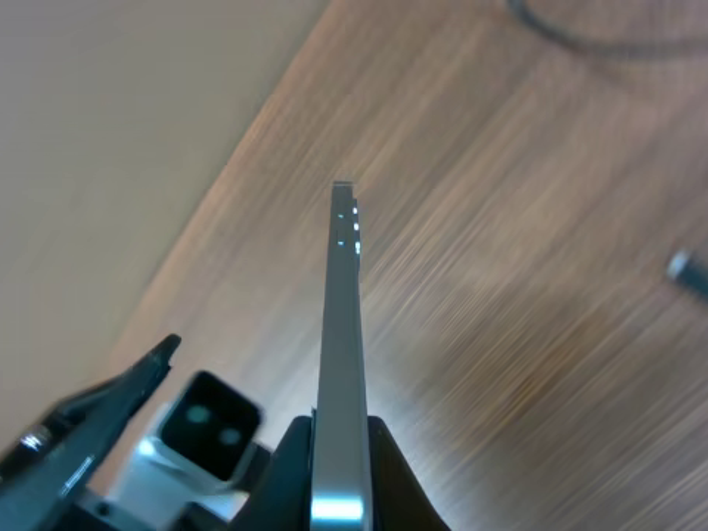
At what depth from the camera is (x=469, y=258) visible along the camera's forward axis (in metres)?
0.348

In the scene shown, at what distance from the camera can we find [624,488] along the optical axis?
271 mm

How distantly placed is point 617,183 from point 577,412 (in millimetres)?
142

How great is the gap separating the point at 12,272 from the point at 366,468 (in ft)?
1.751

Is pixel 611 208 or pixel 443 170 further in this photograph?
pixel 443 170

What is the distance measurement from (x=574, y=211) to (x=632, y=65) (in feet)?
0.323

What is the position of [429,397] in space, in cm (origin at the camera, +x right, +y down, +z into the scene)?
(5.5, 9.5, 34.8)

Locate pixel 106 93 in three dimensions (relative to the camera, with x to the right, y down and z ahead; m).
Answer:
(-0.221, -0.153, 0.418)

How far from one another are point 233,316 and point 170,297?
0.388 feet

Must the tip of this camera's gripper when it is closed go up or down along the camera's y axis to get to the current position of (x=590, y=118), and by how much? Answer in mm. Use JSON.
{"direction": "up", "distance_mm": 130}

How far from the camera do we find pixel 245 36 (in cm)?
46.1

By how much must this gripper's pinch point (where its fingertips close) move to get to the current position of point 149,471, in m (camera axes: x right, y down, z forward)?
(-0.084, 0.053, 0.105)

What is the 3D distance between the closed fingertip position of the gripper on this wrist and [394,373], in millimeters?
279

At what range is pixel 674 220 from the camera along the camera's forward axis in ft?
0.912

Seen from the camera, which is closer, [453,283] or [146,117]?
[453,283]

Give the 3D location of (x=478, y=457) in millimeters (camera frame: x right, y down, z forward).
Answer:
(83, 128, 320)

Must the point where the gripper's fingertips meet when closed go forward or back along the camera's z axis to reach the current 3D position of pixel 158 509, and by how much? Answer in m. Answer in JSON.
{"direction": "forward", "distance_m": 0.095}

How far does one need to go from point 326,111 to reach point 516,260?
0.237 metres

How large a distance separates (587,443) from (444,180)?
0.202 meters

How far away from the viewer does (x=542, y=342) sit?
30.9cm

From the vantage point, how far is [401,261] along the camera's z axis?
14.98 inches

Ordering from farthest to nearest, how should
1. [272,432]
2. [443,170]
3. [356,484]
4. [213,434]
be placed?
[272,432], [443,170], [213,434], [356,484]

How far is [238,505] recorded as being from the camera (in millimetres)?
213

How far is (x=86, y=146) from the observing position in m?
0.438

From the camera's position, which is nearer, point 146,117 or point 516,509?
point 516,509

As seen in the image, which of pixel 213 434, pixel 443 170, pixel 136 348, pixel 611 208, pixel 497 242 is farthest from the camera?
pixel 136 348

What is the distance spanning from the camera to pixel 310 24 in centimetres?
48.9
